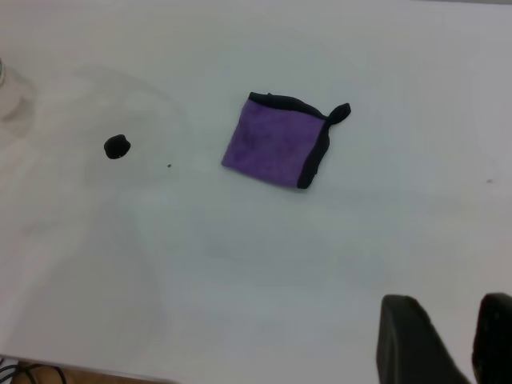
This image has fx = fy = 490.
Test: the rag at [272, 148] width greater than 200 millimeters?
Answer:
No.
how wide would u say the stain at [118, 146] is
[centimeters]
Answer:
3.2
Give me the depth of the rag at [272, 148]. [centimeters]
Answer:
58.9
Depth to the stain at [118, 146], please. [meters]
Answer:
0.610
